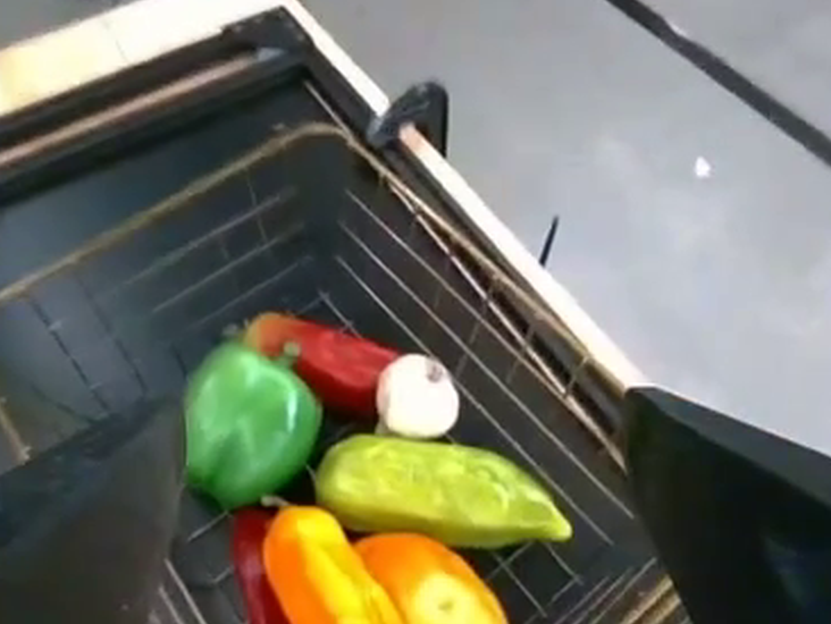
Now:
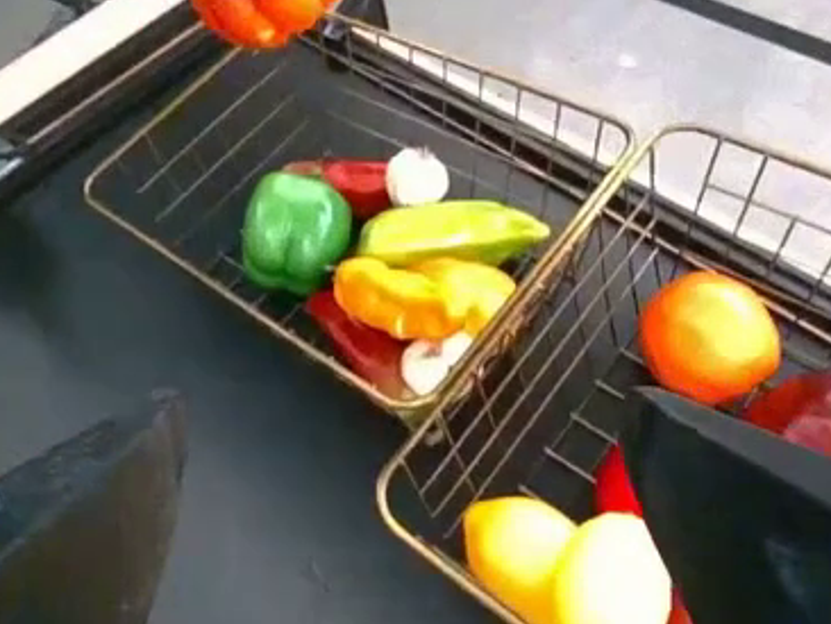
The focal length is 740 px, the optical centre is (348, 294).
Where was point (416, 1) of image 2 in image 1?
[498, 42]
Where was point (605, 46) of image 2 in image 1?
[682, 146]
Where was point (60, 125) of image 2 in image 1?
[21, 157]
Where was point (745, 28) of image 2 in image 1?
out of view
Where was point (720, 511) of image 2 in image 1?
on the gripper
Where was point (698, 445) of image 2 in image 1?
on the gripper
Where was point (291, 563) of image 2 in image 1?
out of view
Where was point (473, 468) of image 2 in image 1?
out of view
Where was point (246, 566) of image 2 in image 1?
out of view
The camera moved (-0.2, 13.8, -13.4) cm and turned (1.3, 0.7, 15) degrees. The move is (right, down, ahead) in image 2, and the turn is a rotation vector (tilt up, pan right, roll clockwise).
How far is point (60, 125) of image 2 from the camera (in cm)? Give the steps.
In image 1: (21, 157)
Lens distortion: small
Corrected for the turn = (21, 157) rotated by (-1.3, -0.7, -15) degrees = (-11, 264)
Shift in y = 264 - 125 = 139 px
Pixels from centre = 264 - 294 = -30 px
Depth = (focal length * move down - pixels from centre * move ahead) / shift = (740 * 13.8 - (-30) * (-13.4)) / 139 = (10212 - 402) / 139 = 9810 / 139 = 70.6 cm
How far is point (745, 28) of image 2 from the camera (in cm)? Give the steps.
In image 1: out of view, so can't triangulate
Depth: about 181.0 cm
